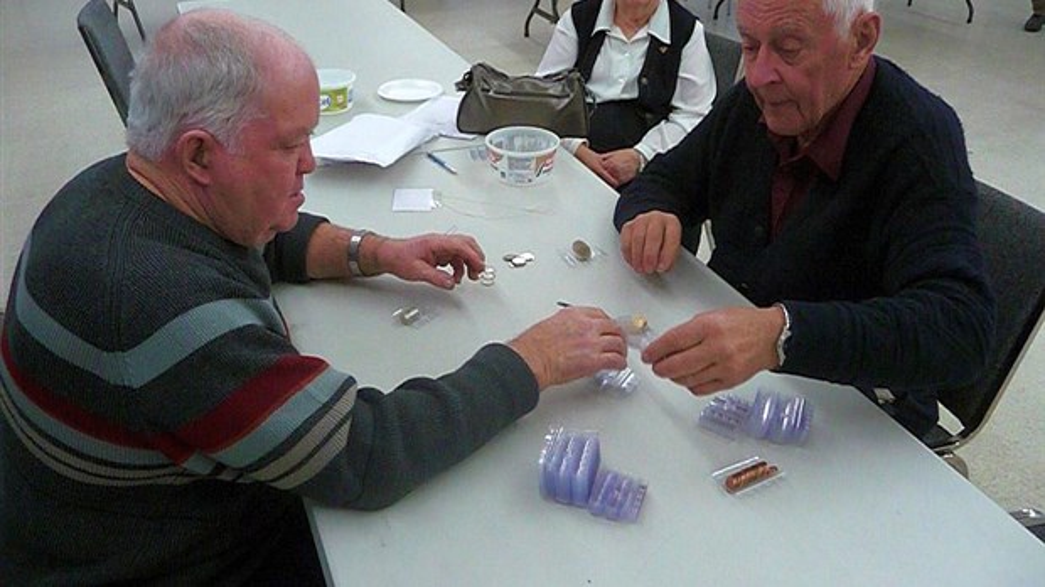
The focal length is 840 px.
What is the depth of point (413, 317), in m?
1.251
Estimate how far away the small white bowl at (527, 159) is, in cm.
172.5
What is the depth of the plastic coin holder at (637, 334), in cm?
120.9
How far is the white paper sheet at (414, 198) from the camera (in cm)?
162.8
